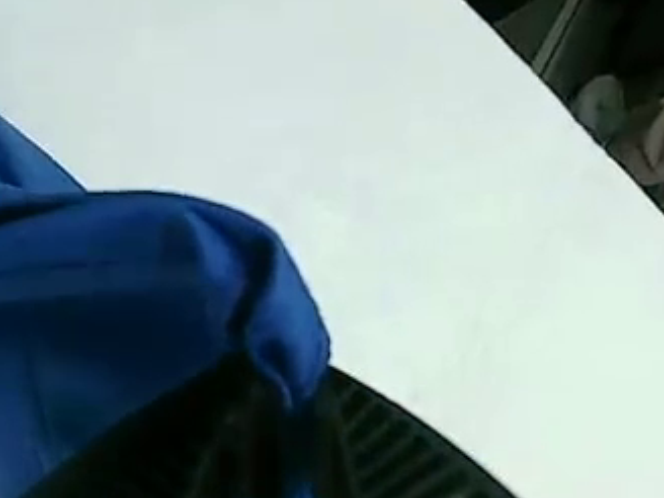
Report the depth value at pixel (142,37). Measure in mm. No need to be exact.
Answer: Estimated at 314 mm.
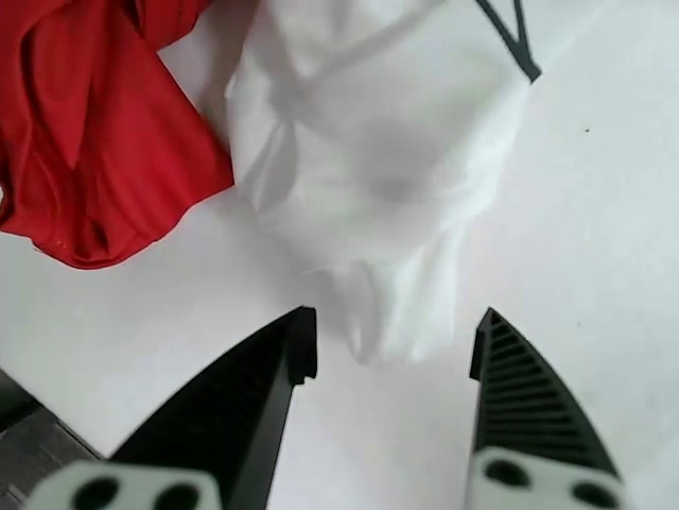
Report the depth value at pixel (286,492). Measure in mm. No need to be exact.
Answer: Estimated at 214 mm.
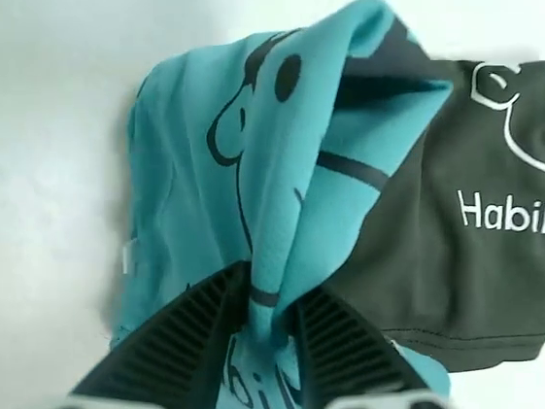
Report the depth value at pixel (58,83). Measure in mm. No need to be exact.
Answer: Estimated at 224 mm.
